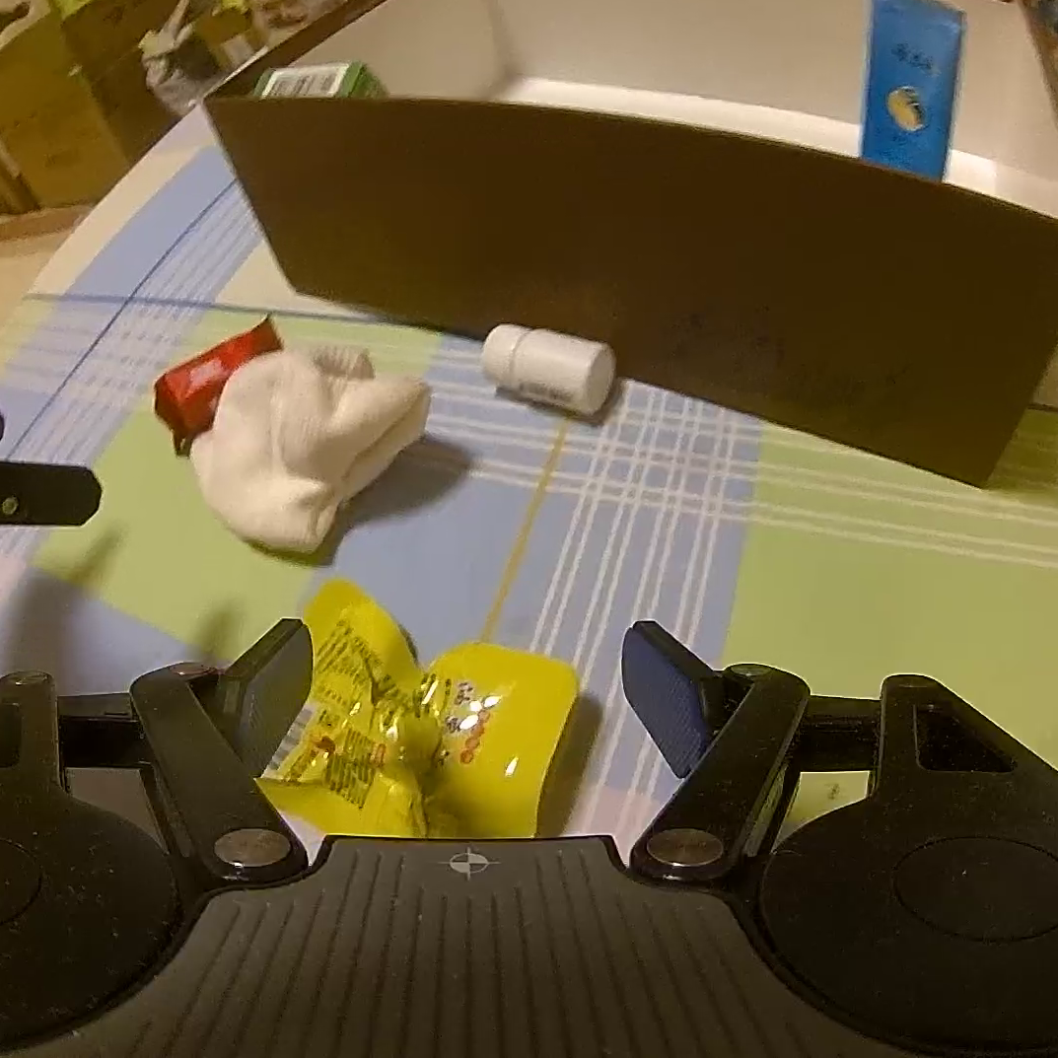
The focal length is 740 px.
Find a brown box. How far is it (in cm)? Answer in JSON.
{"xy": [614, 138], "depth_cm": 20.2}
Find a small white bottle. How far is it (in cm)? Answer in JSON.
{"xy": [543, 366], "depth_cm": 27.5}
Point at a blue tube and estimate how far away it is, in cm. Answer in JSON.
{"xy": [915, 36], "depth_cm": 19.7}
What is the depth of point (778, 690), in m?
0.086
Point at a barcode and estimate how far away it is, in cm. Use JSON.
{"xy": [302, 81], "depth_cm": 27.6}
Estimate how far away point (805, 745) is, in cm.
8.2
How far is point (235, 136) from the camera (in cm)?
29.0
